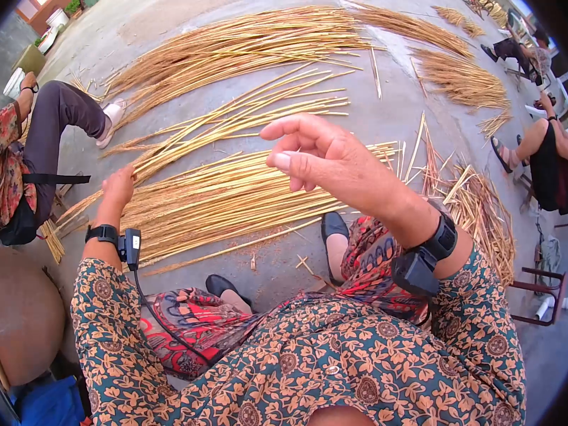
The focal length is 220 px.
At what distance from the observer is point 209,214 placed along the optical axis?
646 mm

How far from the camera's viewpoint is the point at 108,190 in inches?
12.69

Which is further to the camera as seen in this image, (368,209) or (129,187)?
(129,187)

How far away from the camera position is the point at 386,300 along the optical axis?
0.317 metres

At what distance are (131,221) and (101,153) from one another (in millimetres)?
388

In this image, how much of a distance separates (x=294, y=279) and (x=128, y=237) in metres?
0.509

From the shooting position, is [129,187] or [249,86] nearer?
[129,187]

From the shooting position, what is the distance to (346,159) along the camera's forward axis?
171 millimetres

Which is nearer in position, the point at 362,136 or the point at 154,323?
the point at 154,323

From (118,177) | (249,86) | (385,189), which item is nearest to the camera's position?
(385,189)

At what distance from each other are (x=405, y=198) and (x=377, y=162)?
4.1 centimetres

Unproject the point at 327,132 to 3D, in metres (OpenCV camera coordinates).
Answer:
(0.037, -0.068, 0.175)

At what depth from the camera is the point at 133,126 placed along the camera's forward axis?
0.692m

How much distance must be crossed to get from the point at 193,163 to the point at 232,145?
151 mm

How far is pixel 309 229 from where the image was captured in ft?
2.264

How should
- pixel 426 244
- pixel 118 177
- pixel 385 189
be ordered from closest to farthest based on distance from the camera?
1. pixel 385 189
2. pixel 426 244
3. pixel 118 177

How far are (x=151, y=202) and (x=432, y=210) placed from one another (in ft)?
2.390

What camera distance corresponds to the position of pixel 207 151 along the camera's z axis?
0.693 m

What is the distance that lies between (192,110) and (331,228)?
0.661 metres

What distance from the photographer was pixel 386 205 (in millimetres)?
173

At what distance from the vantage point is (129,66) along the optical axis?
698 millimetres

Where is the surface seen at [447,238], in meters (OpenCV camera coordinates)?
(0.170, 0.024, 0.179)

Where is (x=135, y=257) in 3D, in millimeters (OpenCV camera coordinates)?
(-244, 72, 296)
